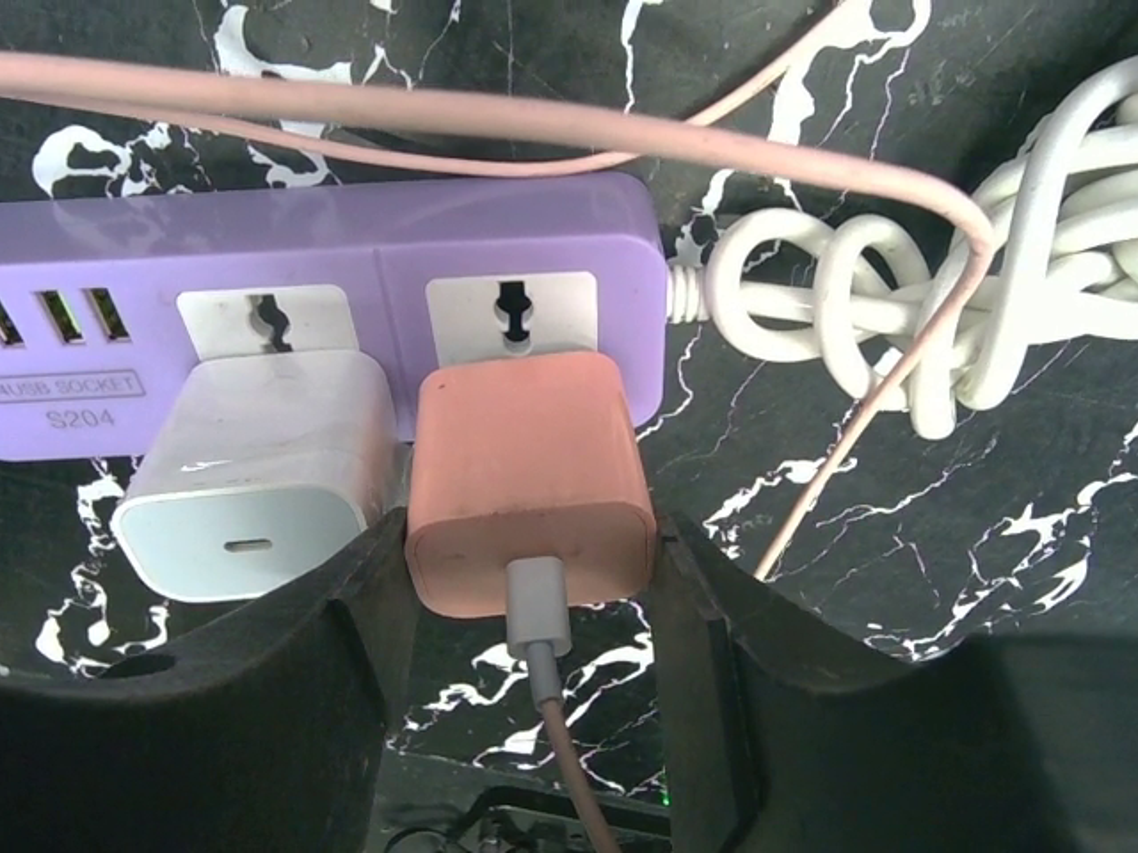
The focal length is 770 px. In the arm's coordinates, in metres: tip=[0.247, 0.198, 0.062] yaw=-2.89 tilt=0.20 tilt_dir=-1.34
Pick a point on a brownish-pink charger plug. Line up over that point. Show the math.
Brownish-pink charger plug: pixel (527, 478)
Spot straight below the gripper: (533, 525)
Error right in the image ≈ 0.000 m
Error up in the image ≈ 0.020 m
Image right, in the arm's axes = (cos(yaw), sin(yaw)) = (cos(-2.89), sin(-2.89)) = (-0.969, -0.249)
Image up, in the arm's axes = (-sin(yaw), cos(yaw)) = (0.249, -0.969)
Move = error right × image right + error up × image up = 0.000 × (-0.969, -0.249) + 0.020 × (0.249, -0.969) = (0.005, -0.019) m
Target = tip + move = (0.247, 0.198) + (0.005, -0.019) = (0.252, 0.179) m
Distance to move = √(0.005² + (-0.019)²) = 0.01965 m
Lined up before moving (within 0.02 m)? 0.01965 < 0.02, so yes
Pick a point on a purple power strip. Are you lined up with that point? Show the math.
Purple power strip: pixel (25, 271)
Spot straight below the gripper: (533, 525)
Error right in the image ≈ -0.097 m
Error up in the image ≈ 0.040 m
Image right, in the arm's axes = (cos(yaw), sin(yaw)) = (cos(-2.89), sin(-2.89)) = (-0.969, -0.249)
Image up, in the arm's axes = (-sin(yaw), cos(yaw)) = (0.249, -0.969)
Move = error right × image right + error up × image up = -0.097 × (-0.969, -0.249) + 0.040 × (0.249, -0.969) = (0.104, -0.015) m
Target = tip + move = (0.247, 0.198) + (0.104, -0.015) = (0.351, 0.183) m
Distance to move = √(0.104² + (-0.015)²) = 0.105 m
Lined up (within 0.02 m)? 0.105 ≥ 0.02, so no
